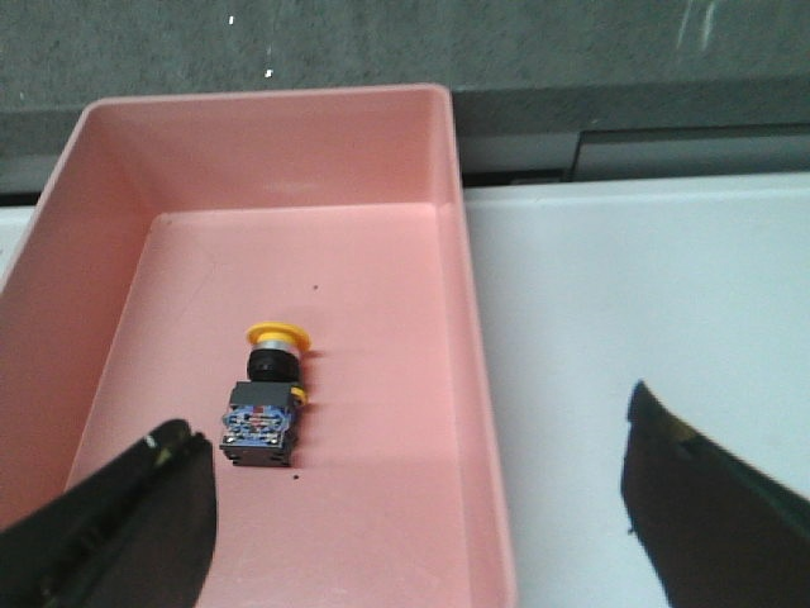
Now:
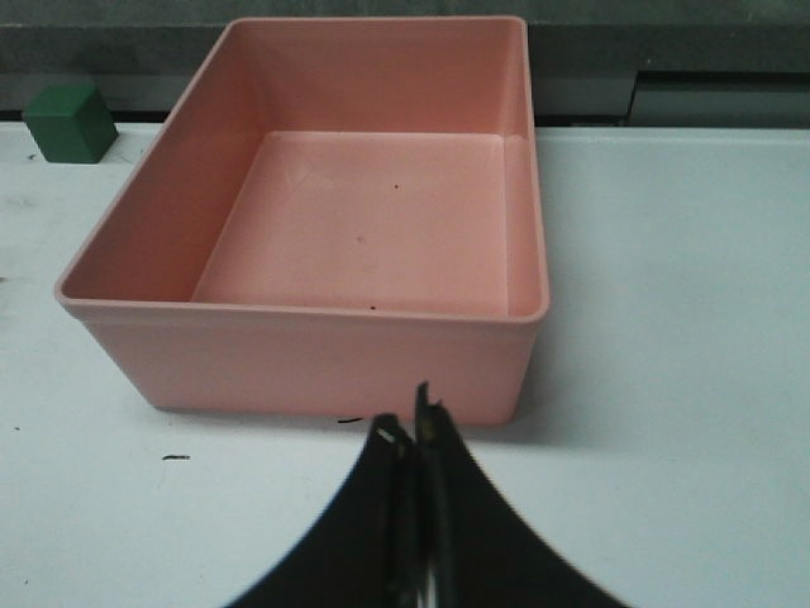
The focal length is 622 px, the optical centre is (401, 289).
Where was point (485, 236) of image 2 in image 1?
[419, 354]
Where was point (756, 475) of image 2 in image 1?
out of view
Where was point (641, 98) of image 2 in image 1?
[586, 153]
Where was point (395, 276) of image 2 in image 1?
[316, 423]
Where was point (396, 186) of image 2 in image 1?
[313, 287]
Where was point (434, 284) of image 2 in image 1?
[363, 431]
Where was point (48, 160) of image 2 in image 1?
out of view
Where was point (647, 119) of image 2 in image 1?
[592, 173]
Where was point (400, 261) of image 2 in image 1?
[321, 399]
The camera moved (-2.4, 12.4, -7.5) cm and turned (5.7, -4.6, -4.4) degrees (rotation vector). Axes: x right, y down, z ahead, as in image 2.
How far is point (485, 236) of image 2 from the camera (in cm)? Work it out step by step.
Match in image 1: (419, 354)
Lens distortion: small
Without the rotation = (419, 354) rotated by (-5.7, 4.6, 4.4) degrees = (462, 421)
Disparity in y = 421 - 236 = 185 px
Pixels from centre = 421 - 289 = 132 px
Depth = (focal length · move down - pixels from centre · move ahead) / disparity = (622 · 12.4 - 132 · (-7.5)) / 185 = (7712.8 - (-990)) / 185 = 8702.8 / 185 = 47.0 cm
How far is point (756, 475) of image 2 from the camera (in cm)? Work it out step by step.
Match in image 1: out of view, so can't triangulate
Depth by eye ≈ 33.1 cm
